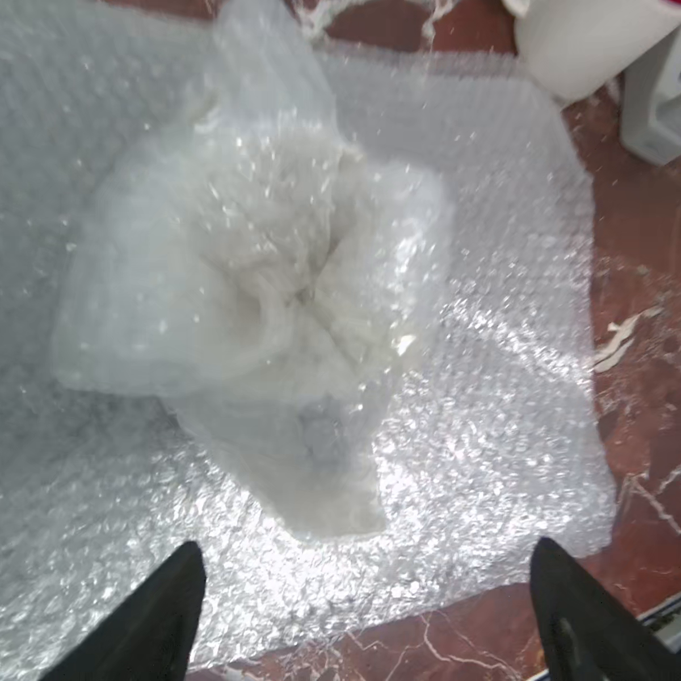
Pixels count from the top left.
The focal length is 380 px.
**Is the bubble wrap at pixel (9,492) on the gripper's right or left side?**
Left, I think.

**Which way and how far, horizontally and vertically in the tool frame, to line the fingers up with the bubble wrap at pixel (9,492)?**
Shift 15.9 centimetres to the left and 4.6 centimetres down.

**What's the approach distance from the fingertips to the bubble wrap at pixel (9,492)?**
6.0 centimetres along the approach axis.

